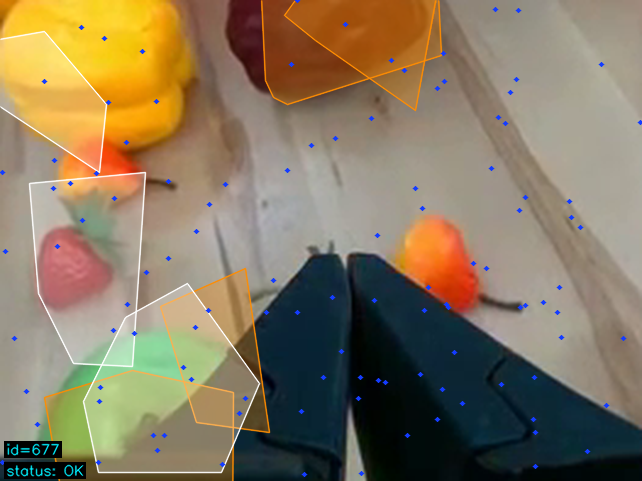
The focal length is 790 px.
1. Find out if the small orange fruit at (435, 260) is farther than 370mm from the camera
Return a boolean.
False
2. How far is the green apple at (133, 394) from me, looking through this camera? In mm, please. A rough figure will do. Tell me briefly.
Estimated at 233mm.
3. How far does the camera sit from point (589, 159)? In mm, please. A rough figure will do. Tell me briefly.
Maybe 309mm.
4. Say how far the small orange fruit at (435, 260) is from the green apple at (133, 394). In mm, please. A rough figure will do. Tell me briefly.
Just about 109mm.
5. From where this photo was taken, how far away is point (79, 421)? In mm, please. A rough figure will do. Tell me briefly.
232mm.
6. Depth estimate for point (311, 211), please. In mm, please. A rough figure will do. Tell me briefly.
Looks like 328mm.
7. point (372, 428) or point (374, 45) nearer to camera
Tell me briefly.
Should be point (372, 428).
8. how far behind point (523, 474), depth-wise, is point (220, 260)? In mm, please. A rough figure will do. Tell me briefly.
275mm behind.
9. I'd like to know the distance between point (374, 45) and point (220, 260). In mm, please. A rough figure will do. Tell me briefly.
Around 109mm.
